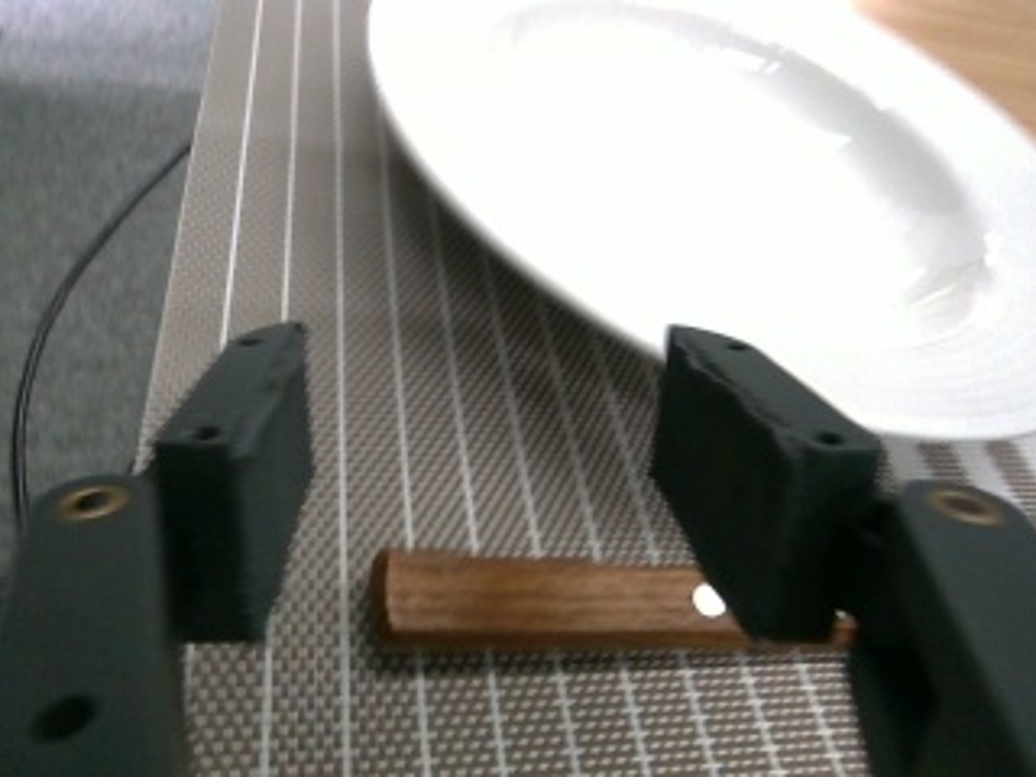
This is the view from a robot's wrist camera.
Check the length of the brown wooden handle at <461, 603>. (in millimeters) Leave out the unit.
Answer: 58
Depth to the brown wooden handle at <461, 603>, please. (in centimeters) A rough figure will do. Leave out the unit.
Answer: 12
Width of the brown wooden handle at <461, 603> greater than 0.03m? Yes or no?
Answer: No.
